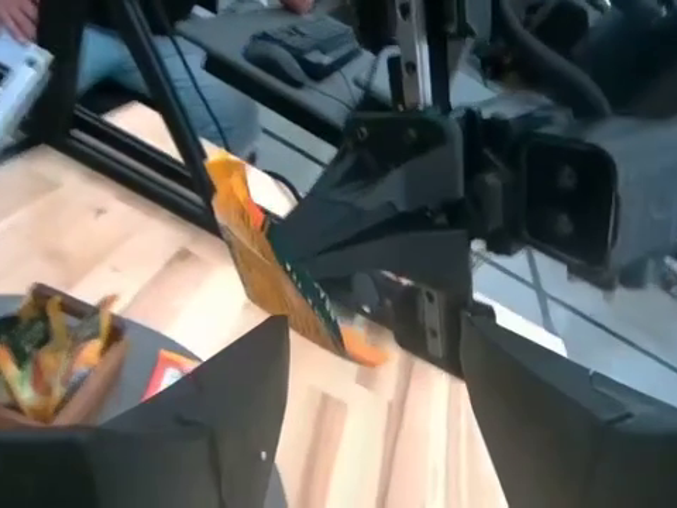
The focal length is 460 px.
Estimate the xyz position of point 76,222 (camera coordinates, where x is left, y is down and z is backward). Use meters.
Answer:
(0.264, -0.032, -0.457)

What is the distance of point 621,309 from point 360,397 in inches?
138.39

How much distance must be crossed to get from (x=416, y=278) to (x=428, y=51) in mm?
87

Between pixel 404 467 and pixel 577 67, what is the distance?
365mm

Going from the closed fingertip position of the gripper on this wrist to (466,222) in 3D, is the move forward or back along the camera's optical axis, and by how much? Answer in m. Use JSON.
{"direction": "forward", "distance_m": 0.074}

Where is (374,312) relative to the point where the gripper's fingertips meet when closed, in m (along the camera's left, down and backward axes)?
(-0.033, 0.051, -0.437)

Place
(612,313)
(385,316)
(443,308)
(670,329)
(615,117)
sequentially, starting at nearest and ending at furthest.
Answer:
(615,117), (443,308), (385,316), (612,313), (670,329)

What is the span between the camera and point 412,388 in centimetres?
50.6

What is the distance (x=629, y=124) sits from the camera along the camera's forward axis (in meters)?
0.163

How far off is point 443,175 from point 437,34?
55mm

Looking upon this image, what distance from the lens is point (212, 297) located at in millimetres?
469

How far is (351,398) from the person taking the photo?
45.7cm

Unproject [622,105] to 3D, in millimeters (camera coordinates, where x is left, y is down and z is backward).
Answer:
(-121, -63, -193)

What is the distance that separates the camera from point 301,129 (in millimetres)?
826

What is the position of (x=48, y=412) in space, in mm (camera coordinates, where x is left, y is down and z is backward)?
(179, 98, -278)

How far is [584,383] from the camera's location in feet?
0.232

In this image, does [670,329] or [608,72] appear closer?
[608,72]

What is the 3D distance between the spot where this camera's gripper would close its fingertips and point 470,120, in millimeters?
98

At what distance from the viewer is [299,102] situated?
2.625 ft

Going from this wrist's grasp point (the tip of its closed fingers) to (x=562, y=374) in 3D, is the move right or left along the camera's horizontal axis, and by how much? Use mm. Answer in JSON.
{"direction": "right", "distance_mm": 26}

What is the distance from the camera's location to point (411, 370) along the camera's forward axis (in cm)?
52.8

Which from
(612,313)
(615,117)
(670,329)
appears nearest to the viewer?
(615,117)

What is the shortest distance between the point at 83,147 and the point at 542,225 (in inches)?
20.37

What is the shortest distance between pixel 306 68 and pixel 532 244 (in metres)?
0.771

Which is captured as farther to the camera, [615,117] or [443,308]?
[443,308]

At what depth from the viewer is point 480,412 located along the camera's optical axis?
0.096m

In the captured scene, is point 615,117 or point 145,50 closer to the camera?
point 615,117
